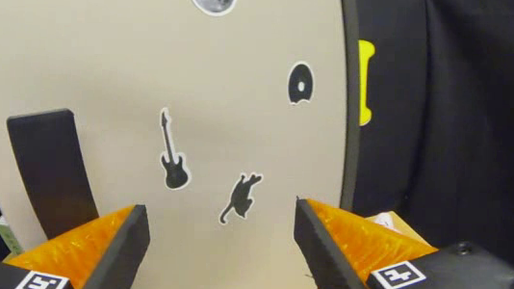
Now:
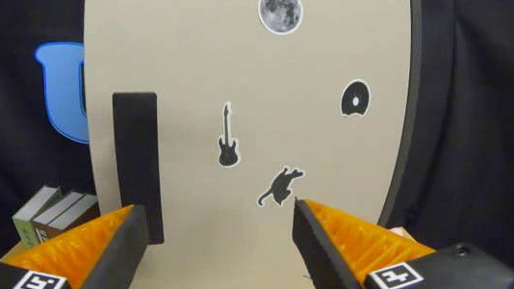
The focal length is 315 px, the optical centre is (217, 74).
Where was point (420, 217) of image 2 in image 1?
[414, 197]
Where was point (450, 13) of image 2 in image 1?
out of view
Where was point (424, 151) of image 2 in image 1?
[409, 131]
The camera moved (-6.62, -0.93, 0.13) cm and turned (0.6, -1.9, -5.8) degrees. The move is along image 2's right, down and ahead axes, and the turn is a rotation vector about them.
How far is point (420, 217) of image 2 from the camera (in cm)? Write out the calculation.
In image 1: (414, 197)
Lens distortion: too large to triangulate
Depth by eye ≈ 100.8 cm
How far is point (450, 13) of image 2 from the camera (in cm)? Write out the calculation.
In image 1: out of view, so can't triangulate
Depth by eye ≈ 93.4 cm
